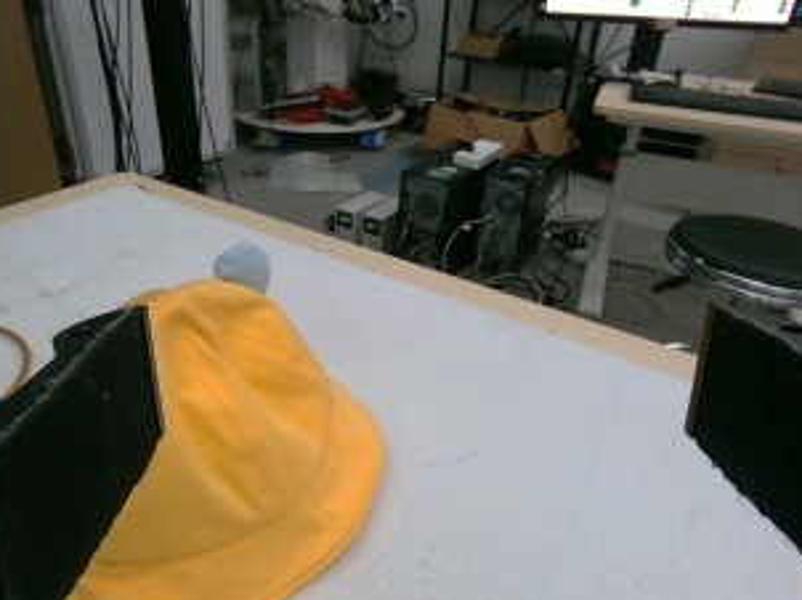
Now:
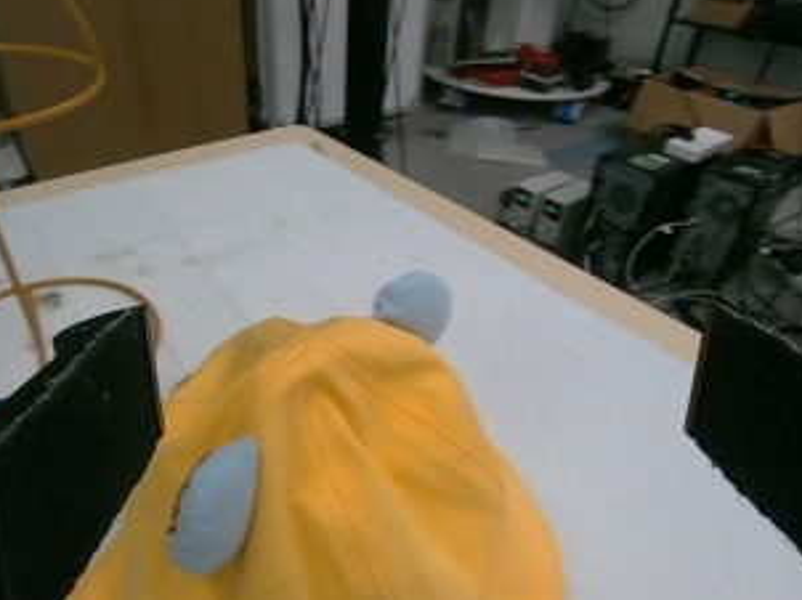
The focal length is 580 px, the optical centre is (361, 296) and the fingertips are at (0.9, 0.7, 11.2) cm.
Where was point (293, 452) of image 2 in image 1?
[172, 368]
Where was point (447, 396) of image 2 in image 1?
[274, 321]
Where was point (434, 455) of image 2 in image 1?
[272, 360]
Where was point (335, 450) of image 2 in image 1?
[202, 362]
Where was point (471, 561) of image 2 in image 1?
[312, 427]
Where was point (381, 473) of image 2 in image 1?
[237, 376]
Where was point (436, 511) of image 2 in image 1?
[282, 399]
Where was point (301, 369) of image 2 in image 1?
[169, 309]
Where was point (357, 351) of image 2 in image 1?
[206, 296]
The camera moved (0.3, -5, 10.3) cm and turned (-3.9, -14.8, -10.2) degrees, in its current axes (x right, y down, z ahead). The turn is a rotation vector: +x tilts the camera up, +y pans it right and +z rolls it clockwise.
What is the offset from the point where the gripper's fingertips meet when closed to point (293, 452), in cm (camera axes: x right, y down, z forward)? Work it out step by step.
Match in image 1: (172, 368)
Lens distortion: small
With the camera's turn undone = (172, 368) rotated by (3.9, 14.8, 10.2) degrees = (322, 306)
Parallax in y = 306 − 452 = -146 px
Pixels from centre = 306 − 296 = 10 px
Depth = (focal length × move down − pixels from centre × move ahead) / parallax = (580 × (-5) − 10 × 10.3) / (-146) = (-2900 − 103) / (-146) = -3003 / (-146) = 20.6 cm
Right of the camera = (x − centre x) × depth / focal length = (293 − 361) × 20.6 / 580 = -2.4 cm
Down from the camera = (y − centre y) × depth / focal length = (452 − 296) × 20.6 / 580 = 5.5 cm
From the fingertips = (right, down, depth) − fingertips = (-2.4, 5.5, 20.6) − (0.9, 0.7, 11.2) = (-3.3, 4.8, 9.4) cm
Would the fingertips close on that exact spot? no
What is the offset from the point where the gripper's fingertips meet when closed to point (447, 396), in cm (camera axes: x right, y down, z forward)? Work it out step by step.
Match in image 1: (274, 321)
Lens distortion: small
With the camera's turn undone = (274, 321) rotated by (3.9, 14.8, 10.2) degrees = (424, 279)
Parallax in y = 279 − 396 = -117 px
Pixels from centre = 279 − 296 = -17 px
Depth = (focal length × move down − pixels from centre × move ahead) / parallax = (580 × (-5) − (-17) × 10.3) / (-117) = (-2900 − (-175.1)) / (-117) = -2724.9 / (-117) = 23.3 cm
Right of the camera = (x − centre x) × depth / focal length = (447 − 361) × 23.3 / 580 = 3.5 cm
Down from the camera = (y − centre y) × depth / focal length = (396 − 296) × 23.3 / 580 = 4.0 cm
From the fingertips = (right, down, depth) − fingertips = (3.5, 4.0, 23.3) − (0.9, 0.7, 11.2) = (2.6, 3.3, 12.1) cm
Would the fingertips close on that exact spot? no
